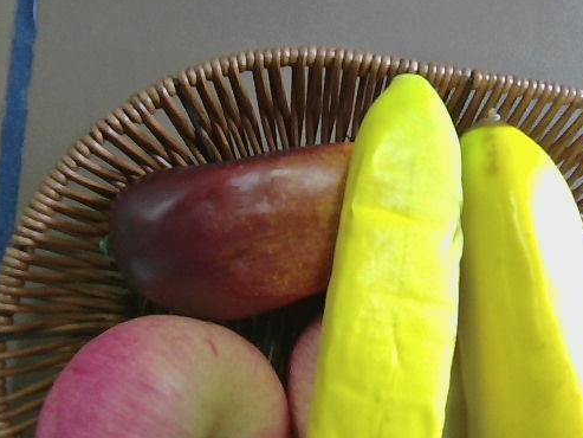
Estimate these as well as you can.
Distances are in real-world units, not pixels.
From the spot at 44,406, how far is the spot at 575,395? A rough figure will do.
155 mm
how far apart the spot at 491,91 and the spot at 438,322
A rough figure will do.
108 mm
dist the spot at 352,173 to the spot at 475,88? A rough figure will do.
79 mm
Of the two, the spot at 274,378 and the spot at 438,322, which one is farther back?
the spot at 274,378
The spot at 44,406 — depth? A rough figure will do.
173 mm
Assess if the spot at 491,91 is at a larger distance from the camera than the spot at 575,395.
yes
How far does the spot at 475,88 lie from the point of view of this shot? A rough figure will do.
203 mm
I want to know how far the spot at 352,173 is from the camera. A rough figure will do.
155 mm
